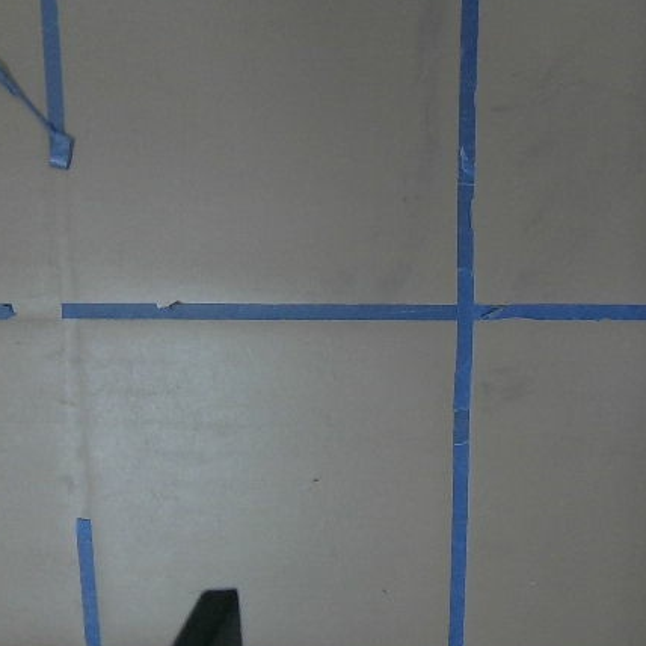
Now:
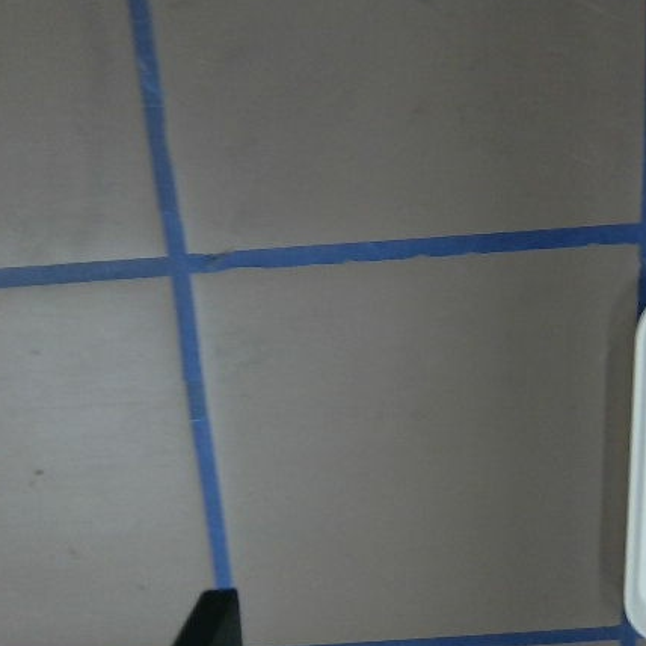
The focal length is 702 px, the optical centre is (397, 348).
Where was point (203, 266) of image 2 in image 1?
[484, 314]
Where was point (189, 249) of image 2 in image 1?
[475, 300]
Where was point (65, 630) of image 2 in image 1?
[308, 626]
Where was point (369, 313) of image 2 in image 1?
[615, 363]
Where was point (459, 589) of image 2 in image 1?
out of view
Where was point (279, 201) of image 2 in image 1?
[555, 267]
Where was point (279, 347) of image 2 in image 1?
[537, 386]
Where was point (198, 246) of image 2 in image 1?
[483, 298]
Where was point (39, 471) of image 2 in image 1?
[316, 479]
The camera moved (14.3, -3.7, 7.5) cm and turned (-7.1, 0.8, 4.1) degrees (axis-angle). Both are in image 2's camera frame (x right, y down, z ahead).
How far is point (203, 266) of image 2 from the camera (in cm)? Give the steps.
Match in image 1: (484, 314)
Lens distortion: small
Without the rotation = (484, 314) rotated by (7.1, -0.8, -4.1) degrees = (469, 220)
Parallax in x = 469 − 203 = 266 px
Pixels from centre = 469 − 397 = 72 px
Depth = (focal length × move right − pixels from centre × move ahead) ÷ parallax = (702 × 14.3 − 72 × 7.5) ÷ 266 = (10038.6 − 540) ÷ 266 = 9498.6 ÷ 266 = 35.7 cm
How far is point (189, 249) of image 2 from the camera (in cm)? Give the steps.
Match in image 1: (475, 300)
Lens distortion: small
Without the rotation = (475, 300) rotated by (7.1, -0.8, -4.1) degrees = (459, 206)
Parallax in x = 459 − 189 = 270 px
Pixels from centre = 459 − 397 = 62 px
Depth = (focal length × move right − pixels from centre × move ahead) ÷ parallax = (702 × 14.3 − 62 × 7.5) ÷ 270 = (10038.6 − 465) ÷ 270 = 9573.6 ÷ 270 = 35.5 cm
